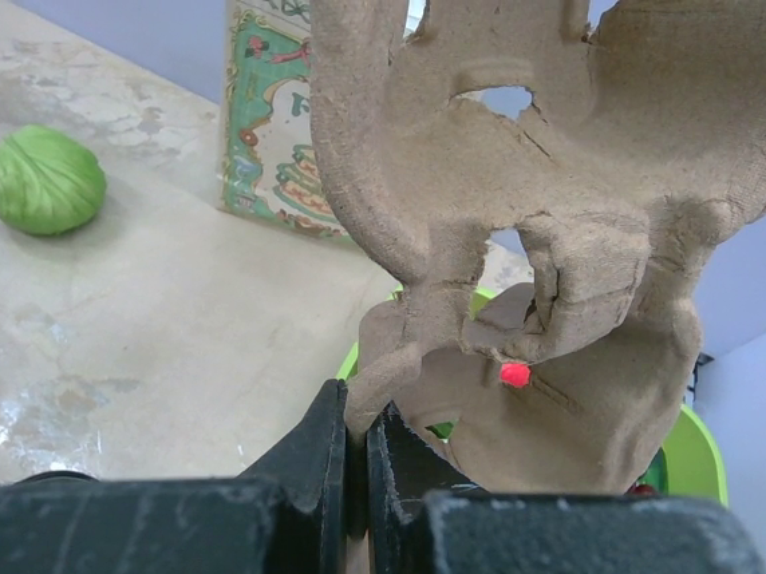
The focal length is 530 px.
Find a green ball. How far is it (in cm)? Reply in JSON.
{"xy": [42, 178], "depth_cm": 45.0}
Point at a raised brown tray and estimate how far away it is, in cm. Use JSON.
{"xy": [567, 268], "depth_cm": 9.4}
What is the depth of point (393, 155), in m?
0.099
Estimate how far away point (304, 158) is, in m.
0.487
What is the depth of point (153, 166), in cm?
58.7
